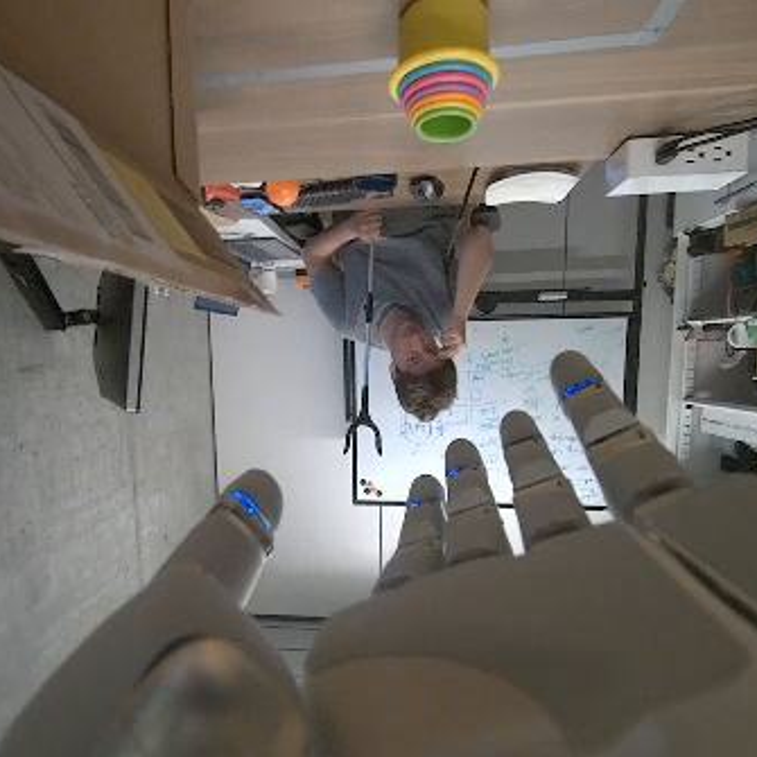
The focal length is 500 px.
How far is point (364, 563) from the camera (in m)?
2.652
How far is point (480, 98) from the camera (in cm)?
38.4
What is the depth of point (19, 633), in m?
1.351
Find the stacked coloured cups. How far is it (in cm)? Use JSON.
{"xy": [444, 82], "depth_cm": 37.3}
